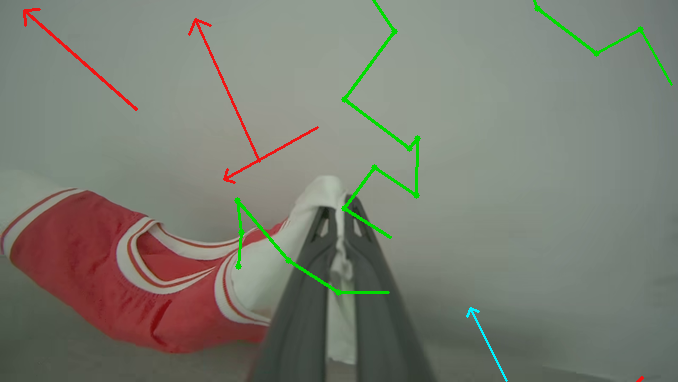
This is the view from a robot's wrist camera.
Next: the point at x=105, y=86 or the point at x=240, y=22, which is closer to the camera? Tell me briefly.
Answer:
Closer: the point at x=240, y=22
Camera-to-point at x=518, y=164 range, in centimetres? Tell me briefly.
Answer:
Looks like 28.7 centimetres.
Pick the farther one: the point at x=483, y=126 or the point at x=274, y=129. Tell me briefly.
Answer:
It's the point at x=274, y=129.
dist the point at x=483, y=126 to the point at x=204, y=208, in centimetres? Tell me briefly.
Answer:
That's roughly 40.3 centimetres.
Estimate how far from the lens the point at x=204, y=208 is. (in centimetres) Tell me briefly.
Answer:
40.9 centimetres or so.
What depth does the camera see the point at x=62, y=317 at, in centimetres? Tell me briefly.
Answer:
The camera is 30.1 centimetres from the point at x=62, y=317.
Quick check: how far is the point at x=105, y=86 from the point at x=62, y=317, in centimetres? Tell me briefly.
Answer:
Straight line: 29.6 centimetres.
